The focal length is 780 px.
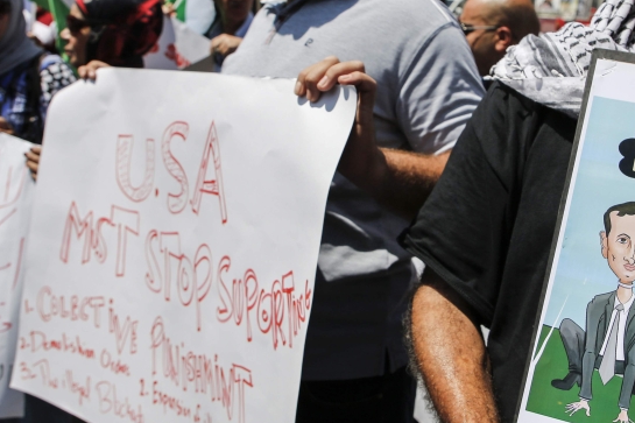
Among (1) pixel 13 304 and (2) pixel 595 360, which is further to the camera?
(1) pixel 13 304

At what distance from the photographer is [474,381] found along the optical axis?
1260mm

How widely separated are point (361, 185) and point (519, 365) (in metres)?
0.57

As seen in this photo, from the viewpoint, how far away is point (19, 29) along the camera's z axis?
10.6ft

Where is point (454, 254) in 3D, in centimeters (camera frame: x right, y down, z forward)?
(23, 7, 130)

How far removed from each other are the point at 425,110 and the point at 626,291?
84 cm

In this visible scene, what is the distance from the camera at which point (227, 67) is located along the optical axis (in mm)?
2206

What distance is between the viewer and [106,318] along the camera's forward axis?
87.0 inches

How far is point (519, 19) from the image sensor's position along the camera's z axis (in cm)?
368

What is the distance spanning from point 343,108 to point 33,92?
196 cm

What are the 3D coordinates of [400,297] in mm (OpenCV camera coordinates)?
(204, 210, 1914)

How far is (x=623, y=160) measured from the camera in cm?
108

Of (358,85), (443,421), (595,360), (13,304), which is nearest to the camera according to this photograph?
(595,360)

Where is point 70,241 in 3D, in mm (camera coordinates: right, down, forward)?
(-701, 83, 2326)

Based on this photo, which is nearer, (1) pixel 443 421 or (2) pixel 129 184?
(1) pixel 443 421

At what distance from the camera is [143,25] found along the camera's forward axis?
272cm

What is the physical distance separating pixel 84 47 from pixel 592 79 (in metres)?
1.92

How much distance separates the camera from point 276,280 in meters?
1.67

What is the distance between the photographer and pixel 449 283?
1.31m

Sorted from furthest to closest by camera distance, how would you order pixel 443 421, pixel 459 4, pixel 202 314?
pixel 459 4 → pixel 202 314 → pixel 443 421

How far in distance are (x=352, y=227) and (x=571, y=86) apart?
74 cm

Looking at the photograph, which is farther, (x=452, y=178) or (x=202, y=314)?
(x=202, y=314)

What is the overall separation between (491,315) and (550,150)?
30 cm
